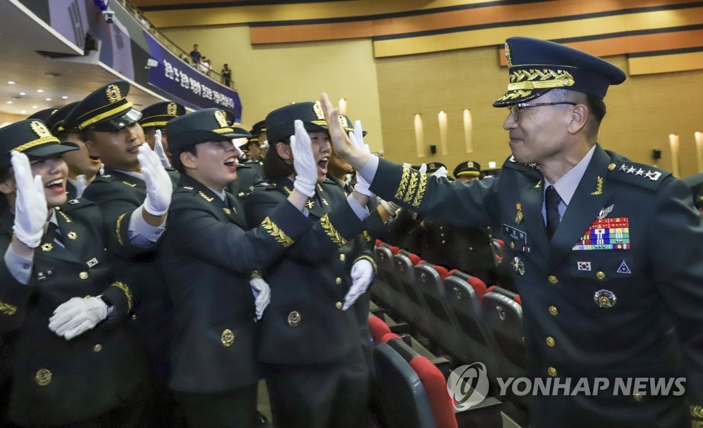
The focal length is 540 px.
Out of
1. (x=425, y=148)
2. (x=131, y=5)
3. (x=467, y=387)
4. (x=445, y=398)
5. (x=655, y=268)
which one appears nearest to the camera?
(x=655, y=268)

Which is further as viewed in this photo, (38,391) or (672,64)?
(672,64)

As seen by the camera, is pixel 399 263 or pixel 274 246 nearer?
pixel 274 246

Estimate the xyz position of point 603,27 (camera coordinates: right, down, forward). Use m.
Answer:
(8.09, -6.00, 17.34)

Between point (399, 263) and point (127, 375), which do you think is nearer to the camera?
point (127, 375)

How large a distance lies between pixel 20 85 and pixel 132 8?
2.94 m

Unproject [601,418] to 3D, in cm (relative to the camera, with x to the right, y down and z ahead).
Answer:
(65, 53, 141)

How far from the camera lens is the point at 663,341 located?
1390 mm

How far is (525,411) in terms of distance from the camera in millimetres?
2393

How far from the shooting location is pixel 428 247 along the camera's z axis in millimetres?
5344

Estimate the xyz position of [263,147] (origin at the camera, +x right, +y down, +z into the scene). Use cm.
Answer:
(-91, -69, 556)

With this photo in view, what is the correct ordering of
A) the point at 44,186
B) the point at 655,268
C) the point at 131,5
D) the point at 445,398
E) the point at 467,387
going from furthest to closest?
the point at 131,5
the point at 467,387
the point at 44,186
the point at 445,398
the point at 655,268

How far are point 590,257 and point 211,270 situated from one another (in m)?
1.23

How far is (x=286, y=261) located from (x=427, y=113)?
15788mm

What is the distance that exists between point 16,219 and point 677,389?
6.22ft

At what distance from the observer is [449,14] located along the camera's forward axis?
17.0m

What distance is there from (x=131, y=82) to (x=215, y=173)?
7182 mm

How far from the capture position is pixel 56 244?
6.03ft

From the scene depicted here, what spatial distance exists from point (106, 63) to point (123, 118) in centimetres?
579

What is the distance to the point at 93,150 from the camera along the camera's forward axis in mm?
2377

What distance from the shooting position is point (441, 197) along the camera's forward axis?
163cm

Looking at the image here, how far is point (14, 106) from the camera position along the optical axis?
395 inches

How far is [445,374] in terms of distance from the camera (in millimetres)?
2758
